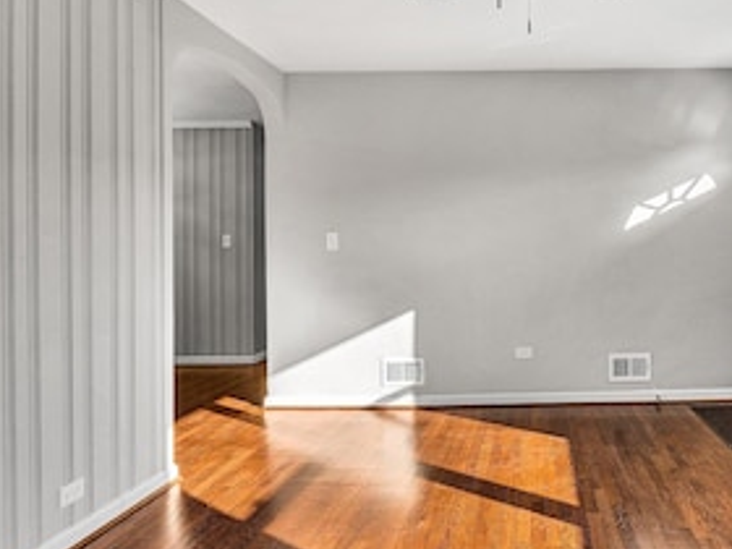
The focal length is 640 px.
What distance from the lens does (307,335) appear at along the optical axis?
5000 millimetres

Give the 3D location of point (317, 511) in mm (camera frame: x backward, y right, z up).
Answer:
(-3074, -156, -1046)

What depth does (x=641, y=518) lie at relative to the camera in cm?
254

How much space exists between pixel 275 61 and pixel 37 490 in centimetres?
297

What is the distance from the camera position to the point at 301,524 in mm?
2955

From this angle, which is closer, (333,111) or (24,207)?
(24,207)

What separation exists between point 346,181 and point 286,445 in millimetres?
1879

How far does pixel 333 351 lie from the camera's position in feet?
16.2

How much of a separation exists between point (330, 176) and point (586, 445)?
264 centimetres

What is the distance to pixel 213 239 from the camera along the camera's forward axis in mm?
7582

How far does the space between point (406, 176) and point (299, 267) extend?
1.02 m

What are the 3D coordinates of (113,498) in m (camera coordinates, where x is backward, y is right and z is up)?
(-3.24, -0.99, -0.95)

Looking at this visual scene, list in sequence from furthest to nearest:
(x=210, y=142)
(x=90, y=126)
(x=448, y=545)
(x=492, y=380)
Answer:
(x=210, y=142)
(x=492, y=380)
(x=90, y=126)
(x=448, y=545)

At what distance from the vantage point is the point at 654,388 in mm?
4345

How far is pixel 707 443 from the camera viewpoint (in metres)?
3.37

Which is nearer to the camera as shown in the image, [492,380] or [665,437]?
[665,437]

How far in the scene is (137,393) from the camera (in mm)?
3395

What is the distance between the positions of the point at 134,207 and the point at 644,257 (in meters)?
3.16

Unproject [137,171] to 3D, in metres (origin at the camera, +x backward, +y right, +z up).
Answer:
(-3.37, -0.97, 0.48)

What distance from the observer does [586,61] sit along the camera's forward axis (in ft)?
13.7

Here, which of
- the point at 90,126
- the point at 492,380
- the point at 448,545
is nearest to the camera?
the point at 448,545

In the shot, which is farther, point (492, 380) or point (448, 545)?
point (492, 380)

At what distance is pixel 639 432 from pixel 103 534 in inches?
108
